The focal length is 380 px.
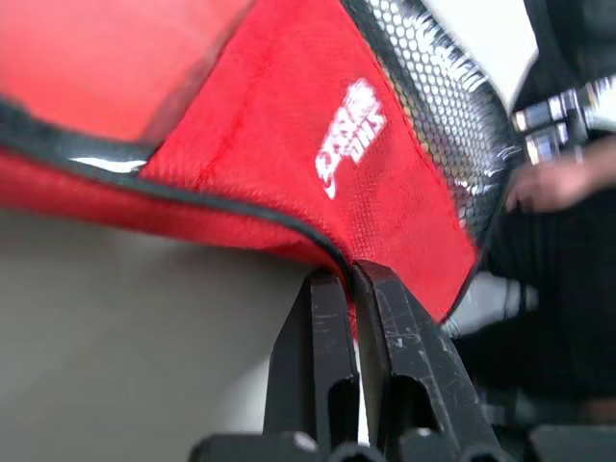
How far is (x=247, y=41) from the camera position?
0.089 meters

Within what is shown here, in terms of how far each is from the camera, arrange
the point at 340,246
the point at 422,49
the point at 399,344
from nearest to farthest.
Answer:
the point at 399,344 < the point at 340,246 < the point at 422,49

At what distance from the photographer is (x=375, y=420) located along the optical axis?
6.5 cm

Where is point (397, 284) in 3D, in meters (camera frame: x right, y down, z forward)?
(0.019, 0.011, 0.079)

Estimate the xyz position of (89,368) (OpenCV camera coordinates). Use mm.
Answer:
(-46, 29, 79)

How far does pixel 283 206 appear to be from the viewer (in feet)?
0.266

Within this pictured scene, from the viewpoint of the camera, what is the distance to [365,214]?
0.383ft

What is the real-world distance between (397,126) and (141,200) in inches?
3.73

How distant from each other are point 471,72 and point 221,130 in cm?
13.3

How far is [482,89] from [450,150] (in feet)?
0.121

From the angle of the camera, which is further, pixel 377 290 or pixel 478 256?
pixel 478 256

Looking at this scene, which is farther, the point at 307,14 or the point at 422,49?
the point at 422,49

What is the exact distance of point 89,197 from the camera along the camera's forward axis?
0.074 m

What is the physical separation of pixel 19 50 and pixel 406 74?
11.6cm

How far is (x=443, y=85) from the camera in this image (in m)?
0.152

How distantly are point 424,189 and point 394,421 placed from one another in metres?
0.101

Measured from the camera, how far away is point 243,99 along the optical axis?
84 mm

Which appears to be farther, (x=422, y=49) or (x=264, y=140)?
(x=422, y=49)

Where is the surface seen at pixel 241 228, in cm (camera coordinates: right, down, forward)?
(-1.4, -0.1, 7.8)

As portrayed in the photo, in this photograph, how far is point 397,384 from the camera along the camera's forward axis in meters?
0.061

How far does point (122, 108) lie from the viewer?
8.0cm

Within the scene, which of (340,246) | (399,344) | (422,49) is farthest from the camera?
(422,49)

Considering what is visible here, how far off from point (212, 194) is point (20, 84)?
43 mm
